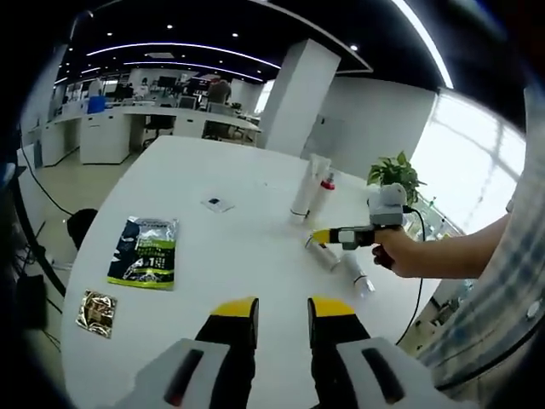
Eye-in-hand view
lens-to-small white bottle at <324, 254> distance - 15.0 in
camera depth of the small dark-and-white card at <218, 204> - 16.9 in
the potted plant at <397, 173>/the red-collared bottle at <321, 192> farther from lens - The potted plant
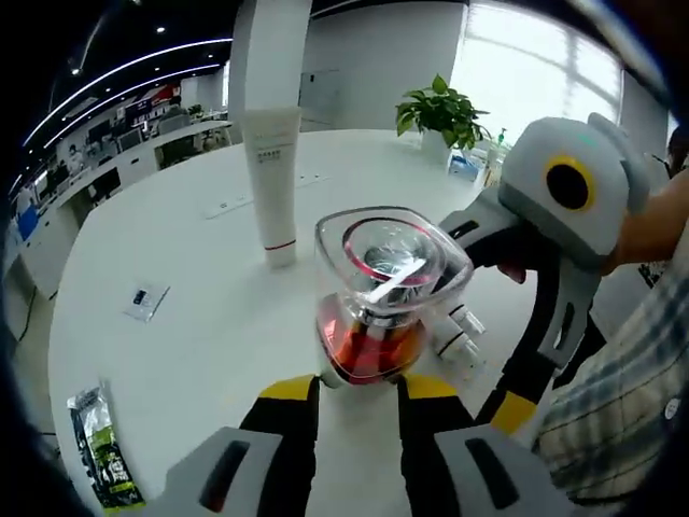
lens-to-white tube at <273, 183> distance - 8.0 in
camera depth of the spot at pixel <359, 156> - 26.6 in
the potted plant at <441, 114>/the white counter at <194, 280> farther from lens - The potted plant
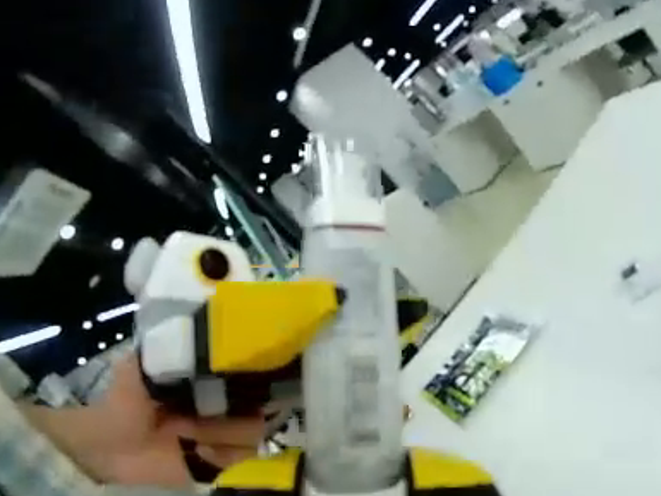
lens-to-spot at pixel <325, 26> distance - 155.5 in
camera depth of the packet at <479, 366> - 15.5 in
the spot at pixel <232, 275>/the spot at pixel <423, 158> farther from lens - The spot at pixel <423, 158>
